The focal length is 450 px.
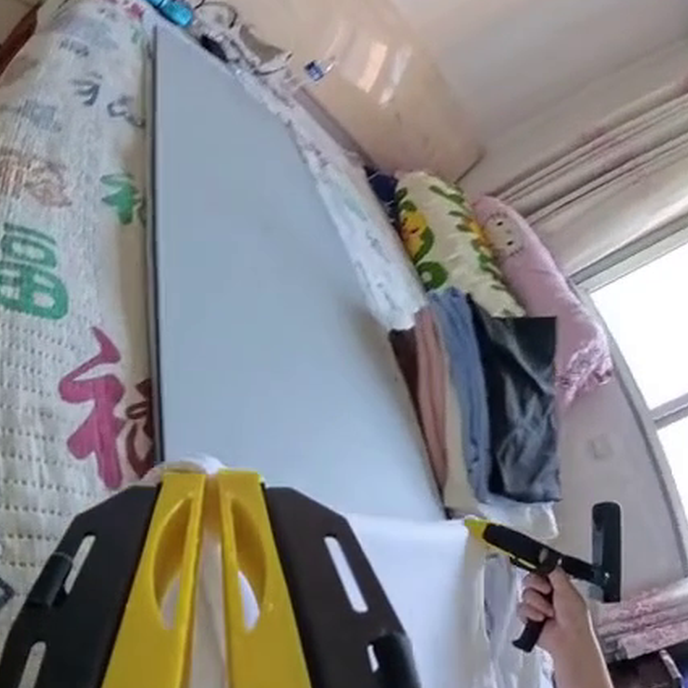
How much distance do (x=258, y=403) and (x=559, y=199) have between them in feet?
7.617

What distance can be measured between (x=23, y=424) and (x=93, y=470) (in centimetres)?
4.8

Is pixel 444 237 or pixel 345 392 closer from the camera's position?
pixel 345 392

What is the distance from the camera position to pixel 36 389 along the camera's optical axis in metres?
0.214

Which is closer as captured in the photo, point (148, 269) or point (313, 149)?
point (148, 269)

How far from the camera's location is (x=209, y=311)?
393 mm

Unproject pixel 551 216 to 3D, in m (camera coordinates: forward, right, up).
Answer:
(2.219, 1.048, 0.664)

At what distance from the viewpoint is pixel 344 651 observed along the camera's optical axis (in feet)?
0.214

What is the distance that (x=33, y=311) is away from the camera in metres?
0.243

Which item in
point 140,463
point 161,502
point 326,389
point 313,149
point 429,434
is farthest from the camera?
point 313,149

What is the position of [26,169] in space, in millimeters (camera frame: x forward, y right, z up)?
(328, -262, 174)

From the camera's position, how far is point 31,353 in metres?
0.224

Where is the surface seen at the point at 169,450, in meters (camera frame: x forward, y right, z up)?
(0.259, -0.107, -0.064)

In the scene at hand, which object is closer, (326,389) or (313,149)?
(326,389)

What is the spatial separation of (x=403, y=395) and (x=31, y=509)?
2.102 feet

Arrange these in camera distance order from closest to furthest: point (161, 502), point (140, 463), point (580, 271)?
1. point (161, 502)
2. point (140, 463)
3. point (580, 271)

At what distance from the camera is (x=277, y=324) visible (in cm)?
49.2

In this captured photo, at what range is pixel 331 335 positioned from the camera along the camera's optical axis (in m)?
0.606

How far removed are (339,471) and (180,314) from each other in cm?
20.8

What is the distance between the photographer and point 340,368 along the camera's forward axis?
0.579 meters

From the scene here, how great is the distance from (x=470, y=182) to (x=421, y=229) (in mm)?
1025

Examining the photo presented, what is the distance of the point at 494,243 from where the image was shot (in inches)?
75.81

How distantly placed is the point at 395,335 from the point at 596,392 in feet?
4.877
